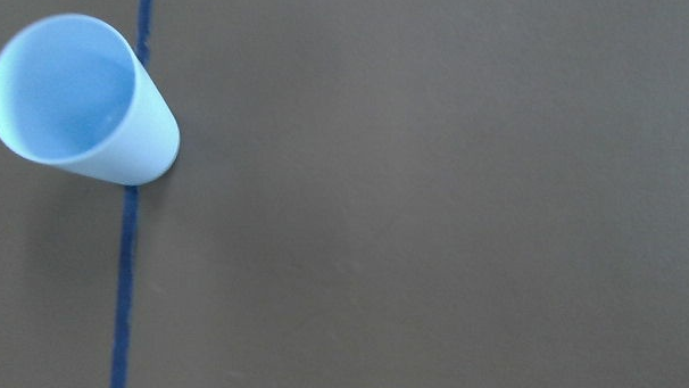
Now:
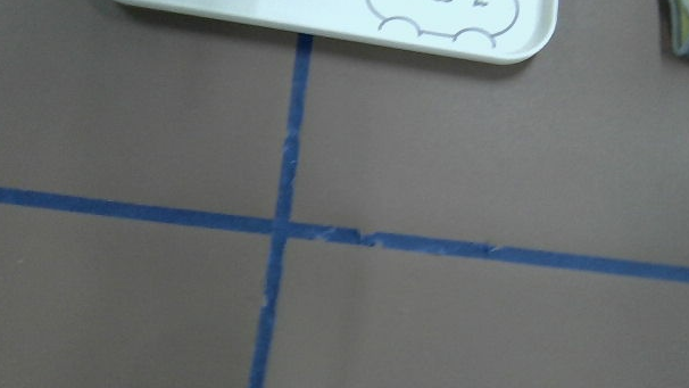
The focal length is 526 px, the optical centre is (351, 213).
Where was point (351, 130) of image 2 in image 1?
out of view
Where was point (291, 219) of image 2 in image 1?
out of view
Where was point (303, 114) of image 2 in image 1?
out of view
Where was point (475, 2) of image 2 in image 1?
out of view
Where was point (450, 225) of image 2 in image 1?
out of view
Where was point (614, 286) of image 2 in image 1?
out of view
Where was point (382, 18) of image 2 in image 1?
out of view
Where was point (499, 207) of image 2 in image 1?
out of view
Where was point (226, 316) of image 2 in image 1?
out of view
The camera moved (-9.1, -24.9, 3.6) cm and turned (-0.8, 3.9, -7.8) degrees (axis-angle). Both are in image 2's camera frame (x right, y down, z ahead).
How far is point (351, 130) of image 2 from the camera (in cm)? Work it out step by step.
In image 1: out of view, so can't triangulate
Estimated depth ≈ 33.5 cm
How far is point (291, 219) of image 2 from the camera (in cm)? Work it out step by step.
In image 1: out of view, so can't triangulate
Estimated depth ≈ 32.3 cm
